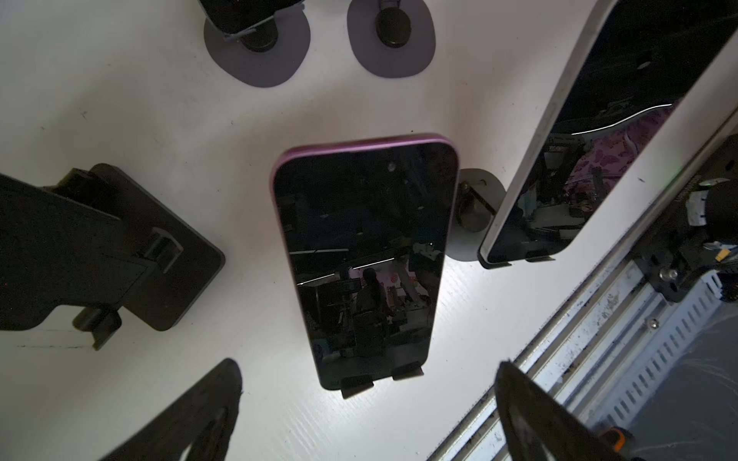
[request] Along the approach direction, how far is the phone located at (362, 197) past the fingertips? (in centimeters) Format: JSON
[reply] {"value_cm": 3.0}
